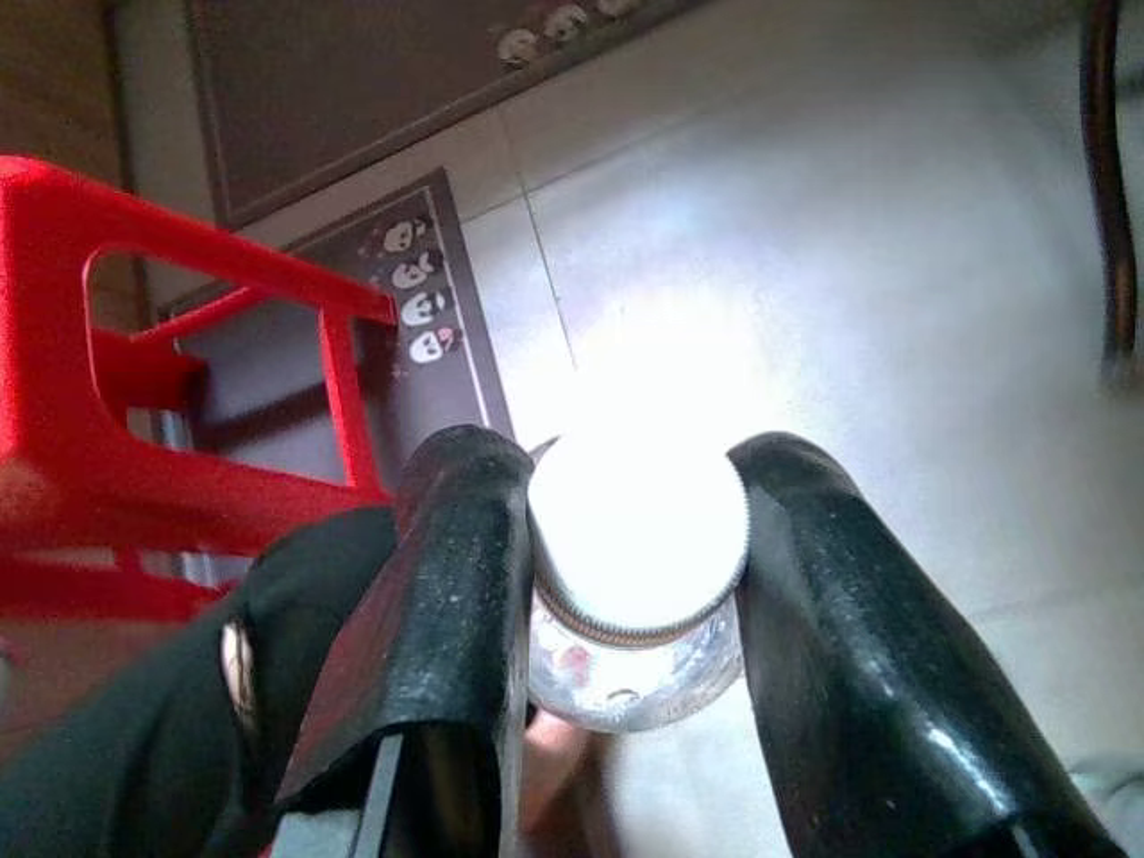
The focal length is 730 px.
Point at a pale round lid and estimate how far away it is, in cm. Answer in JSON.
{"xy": [637, 513], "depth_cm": 8.5}
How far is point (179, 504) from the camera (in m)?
0.582
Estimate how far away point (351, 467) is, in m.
0.770
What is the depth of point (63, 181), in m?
0.560
